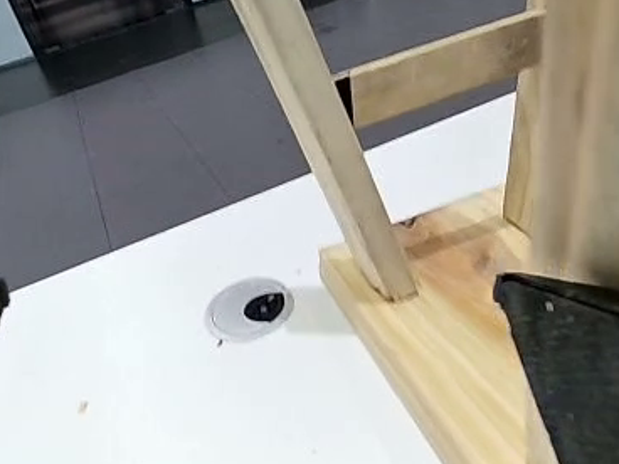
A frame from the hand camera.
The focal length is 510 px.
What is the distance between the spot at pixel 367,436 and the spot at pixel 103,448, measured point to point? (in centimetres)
I get 14.4 centimetres.
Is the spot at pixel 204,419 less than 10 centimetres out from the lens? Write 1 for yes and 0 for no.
0
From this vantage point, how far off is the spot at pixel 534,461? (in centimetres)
17.8 centimetres or so.
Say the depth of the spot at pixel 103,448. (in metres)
It's roughly 0.264 metres from the lens.
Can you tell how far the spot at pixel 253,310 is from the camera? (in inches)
The camera is 13.2 inches from the spot at pixel 253,310.
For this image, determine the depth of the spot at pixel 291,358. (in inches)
I'd say 11.6 inches.
